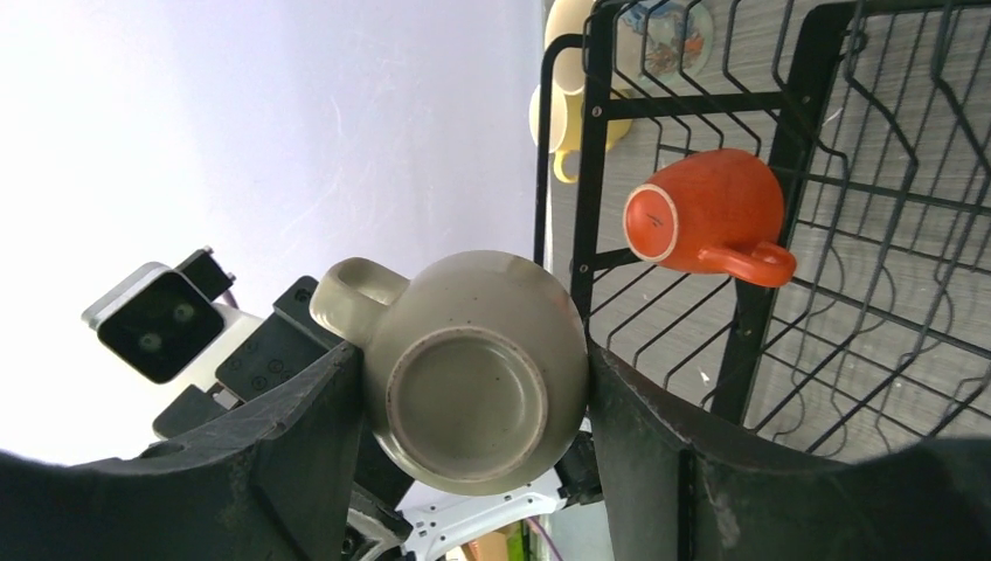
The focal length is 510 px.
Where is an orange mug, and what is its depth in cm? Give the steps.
Pixel: (704, 215)
Opposite edges: (629, 196), (782, 223)
Span in pixels = sqrt((782 - 629)^2 + (223 - 196)^2) = 155 px
Real span ≈ 7.2 cm
Distance = focal length * real span / span in pixels = 510 * 7.2 / 155 = 23.7 cm
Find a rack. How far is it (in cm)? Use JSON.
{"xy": [837, 361], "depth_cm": 40.6}
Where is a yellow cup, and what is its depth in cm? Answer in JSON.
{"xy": [562, 129], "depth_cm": 55.4}
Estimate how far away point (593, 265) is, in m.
0.32
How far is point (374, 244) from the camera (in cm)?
78.6
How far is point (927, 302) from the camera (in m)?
0.34
